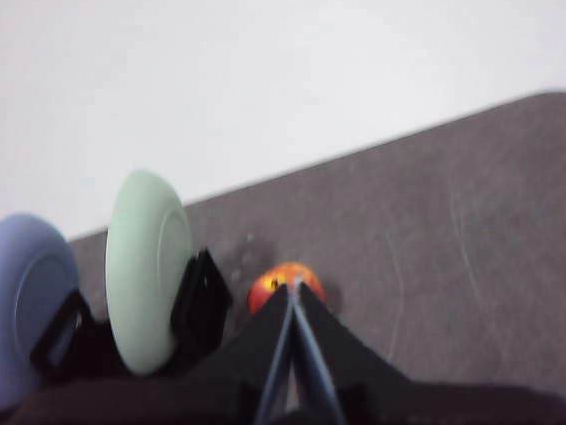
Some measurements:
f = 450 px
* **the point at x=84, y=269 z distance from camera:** 0.73 metres
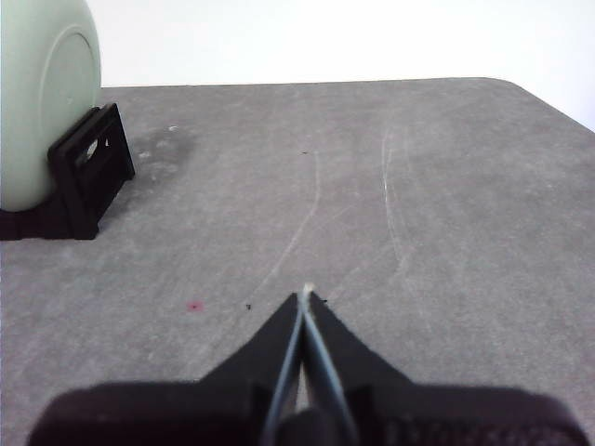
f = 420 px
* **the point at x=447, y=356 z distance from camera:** 0.25 metres
